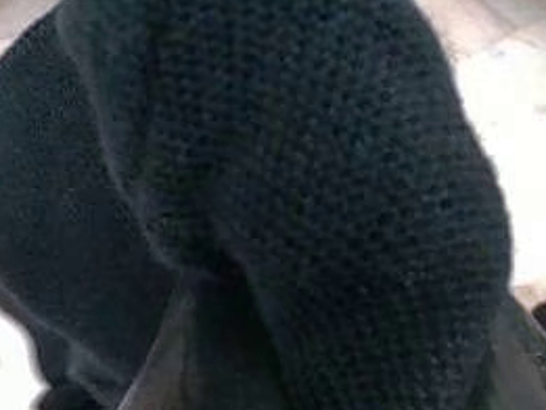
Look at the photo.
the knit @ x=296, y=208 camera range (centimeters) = 6.0
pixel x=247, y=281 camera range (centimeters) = 6.7
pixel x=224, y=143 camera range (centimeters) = 6.3
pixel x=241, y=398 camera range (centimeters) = 5.8
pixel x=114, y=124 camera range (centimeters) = 6.8
